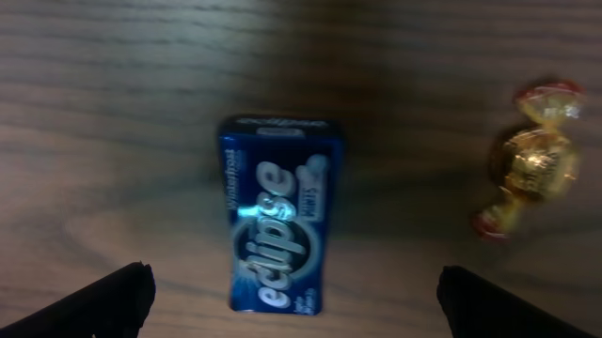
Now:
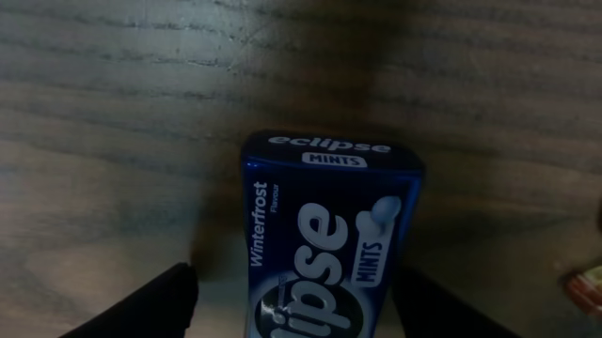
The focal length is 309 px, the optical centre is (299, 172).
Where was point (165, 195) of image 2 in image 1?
[166, 168]
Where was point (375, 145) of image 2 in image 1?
[314, 120]
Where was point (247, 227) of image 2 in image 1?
[223, 181]
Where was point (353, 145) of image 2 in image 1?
[297, 121]
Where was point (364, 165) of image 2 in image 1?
[302, 137]
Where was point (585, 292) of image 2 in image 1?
[482, 224]
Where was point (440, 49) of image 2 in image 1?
[361, 50]
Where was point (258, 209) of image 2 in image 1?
[229, 168]
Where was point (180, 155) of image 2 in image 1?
[175, 136]
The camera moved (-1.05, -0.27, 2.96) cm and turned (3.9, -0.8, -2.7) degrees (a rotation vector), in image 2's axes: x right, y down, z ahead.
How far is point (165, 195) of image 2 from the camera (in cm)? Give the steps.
Match in image 1: (166, 168)
Lens distortion: small
Corrected for the turn = (166, 168) rotated by (-3.9, 0.8, 2.7) degrees = (171, 183)
Disparity in y = 183 − 195 = -12 px
Pixels from centre = 183 − 172 = 11 px
Depth = (focal length × move down − pixels from centre × move ahead) ÷ disparity = (309 × (-0.27) − 11 × 2.96) ÷ (-12) = (-83.43 − 32.56) ÷ (-12) = -115.99 ÷ (-12) = 9.7 cm
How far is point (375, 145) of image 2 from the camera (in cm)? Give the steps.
Match in image 1: (314, 120)
Lens distortion: small
Corrected for the turn = (314, 120) rotated by (-3.9, 0.8, 2.7) degrees = (320, 142)
Disparity in x = 320 − 375 = -55 px
Pixels from centre = 320 − 299 = 21 px
Depth = (focal length × move right − pixels from centre × move ahead) ÷ disparity = (309 × (-1.05) − 21 × 2.96) ÷ (-55) = (-324.45 − 62.16) ÷ (-55) = -386.61 ÷ (-55) = 7.0 cm
